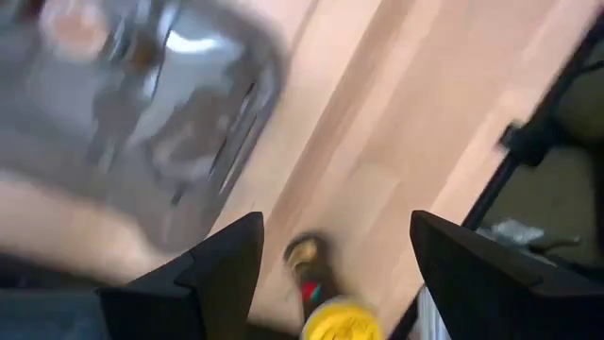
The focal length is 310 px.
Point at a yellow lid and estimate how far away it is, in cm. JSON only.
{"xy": [341, 321], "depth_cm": 18.2}
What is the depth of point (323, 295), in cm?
19.8
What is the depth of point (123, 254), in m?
0.254
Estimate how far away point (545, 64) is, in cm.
27.4
